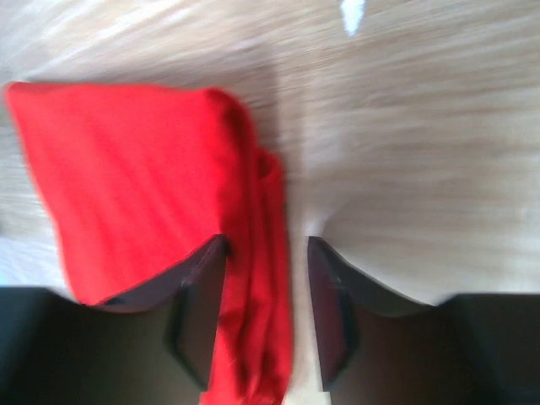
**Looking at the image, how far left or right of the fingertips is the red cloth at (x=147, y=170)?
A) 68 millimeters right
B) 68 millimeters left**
B

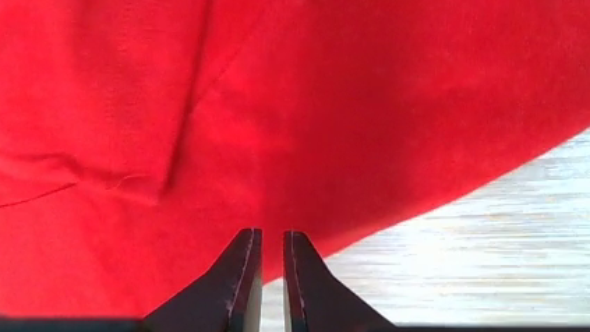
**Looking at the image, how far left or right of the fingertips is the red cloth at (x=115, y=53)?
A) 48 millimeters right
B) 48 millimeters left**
B

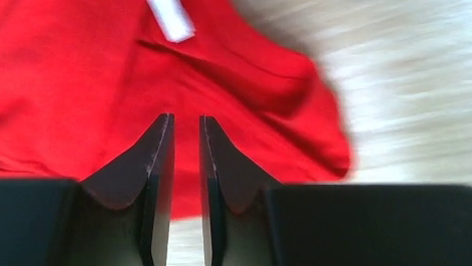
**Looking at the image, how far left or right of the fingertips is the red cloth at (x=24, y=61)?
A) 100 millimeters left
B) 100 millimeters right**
A

